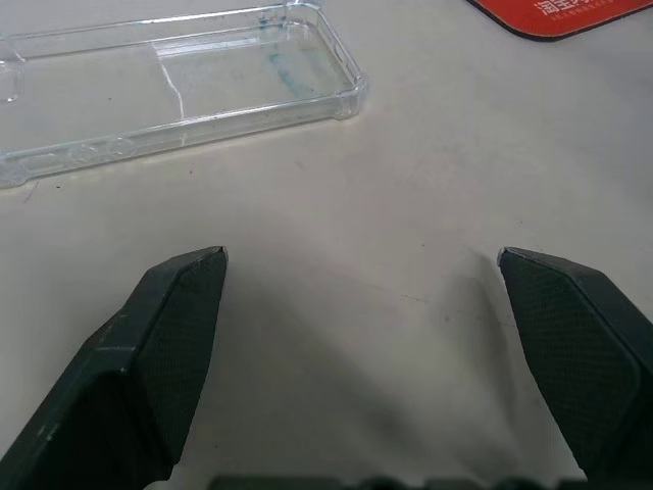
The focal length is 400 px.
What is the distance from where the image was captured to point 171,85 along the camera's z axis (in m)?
0.145

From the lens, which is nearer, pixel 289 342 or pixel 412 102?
pixel 289 342

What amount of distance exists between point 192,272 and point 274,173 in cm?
5.8

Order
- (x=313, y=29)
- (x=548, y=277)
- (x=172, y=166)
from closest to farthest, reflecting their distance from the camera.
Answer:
(x=548, y=277)
(x=172, y=166)
(x=313, y=29)

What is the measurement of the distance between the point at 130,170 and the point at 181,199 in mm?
21

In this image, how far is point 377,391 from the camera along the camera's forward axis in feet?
0.309

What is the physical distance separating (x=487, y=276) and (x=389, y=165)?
0.156ft

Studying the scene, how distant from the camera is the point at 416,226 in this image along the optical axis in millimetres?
120

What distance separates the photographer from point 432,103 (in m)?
0.150

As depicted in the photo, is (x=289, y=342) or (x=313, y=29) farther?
(x=313, y=29)

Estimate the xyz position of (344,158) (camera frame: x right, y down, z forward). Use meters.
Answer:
(0.006, -0.029, 0.134)

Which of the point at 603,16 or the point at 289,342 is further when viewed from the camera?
the point at 603,16

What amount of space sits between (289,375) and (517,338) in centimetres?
5.8

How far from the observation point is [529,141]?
14.1 cm

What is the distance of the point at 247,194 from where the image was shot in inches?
4.86

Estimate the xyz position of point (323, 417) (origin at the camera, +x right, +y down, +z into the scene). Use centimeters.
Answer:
(-0.1, 3.9, 9.1)

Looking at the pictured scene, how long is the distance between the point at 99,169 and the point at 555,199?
14.4cm

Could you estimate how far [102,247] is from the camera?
0.110 m

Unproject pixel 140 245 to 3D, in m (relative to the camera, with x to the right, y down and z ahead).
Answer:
(-0.052, 0.000, 0.111)

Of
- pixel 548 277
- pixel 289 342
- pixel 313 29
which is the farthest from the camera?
pixel 313 29

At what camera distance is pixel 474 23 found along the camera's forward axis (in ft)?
0.599

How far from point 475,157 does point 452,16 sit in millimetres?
90

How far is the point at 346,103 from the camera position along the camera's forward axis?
0.467 feet
